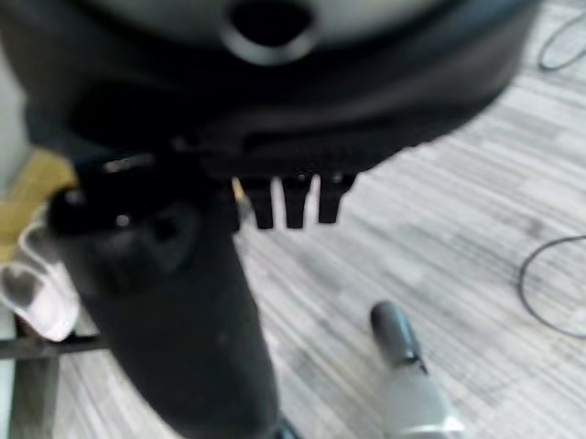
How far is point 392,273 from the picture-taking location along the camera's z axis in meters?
0.555

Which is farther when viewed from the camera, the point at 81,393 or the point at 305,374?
the point at 81,393

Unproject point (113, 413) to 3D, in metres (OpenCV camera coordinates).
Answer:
(-0.483, 0.498, 0.745)

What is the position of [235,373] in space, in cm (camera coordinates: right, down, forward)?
(-1.7, 4.4, 8.5)

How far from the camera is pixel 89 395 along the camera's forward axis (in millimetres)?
775

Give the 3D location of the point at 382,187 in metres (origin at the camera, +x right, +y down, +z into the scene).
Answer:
(0.198, -0.092, 0.607)

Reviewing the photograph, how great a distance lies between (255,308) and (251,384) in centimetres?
2.5

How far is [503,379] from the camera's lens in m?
0.451

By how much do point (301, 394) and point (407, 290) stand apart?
30.4 cm

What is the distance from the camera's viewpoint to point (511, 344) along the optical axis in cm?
45.9

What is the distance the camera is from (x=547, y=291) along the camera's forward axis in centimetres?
45.8

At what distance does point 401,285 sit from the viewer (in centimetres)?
54.3

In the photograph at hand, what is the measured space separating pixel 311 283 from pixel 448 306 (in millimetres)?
267

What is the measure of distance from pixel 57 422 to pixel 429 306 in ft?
3.390

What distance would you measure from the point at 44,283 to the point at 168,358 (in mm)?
570

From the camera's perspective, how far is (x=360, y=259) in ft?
1.926

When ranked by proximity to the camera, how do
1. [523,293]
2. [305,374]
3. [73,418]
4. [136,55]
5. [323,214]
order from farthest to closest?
[73,418], [305,374], [523,293], [323,214], [136,55]

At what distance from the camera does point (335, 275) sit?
600mm

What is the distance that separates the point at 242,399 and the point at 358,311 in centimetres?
50.7

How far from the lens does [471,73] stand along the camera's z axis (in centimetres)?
4.9

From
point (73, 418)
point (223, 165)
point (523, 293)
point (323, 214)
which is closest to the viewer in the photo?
point (223, 165)

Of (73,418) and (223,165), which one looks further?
(73,418)

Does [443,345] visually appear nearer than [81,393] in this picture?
Yes
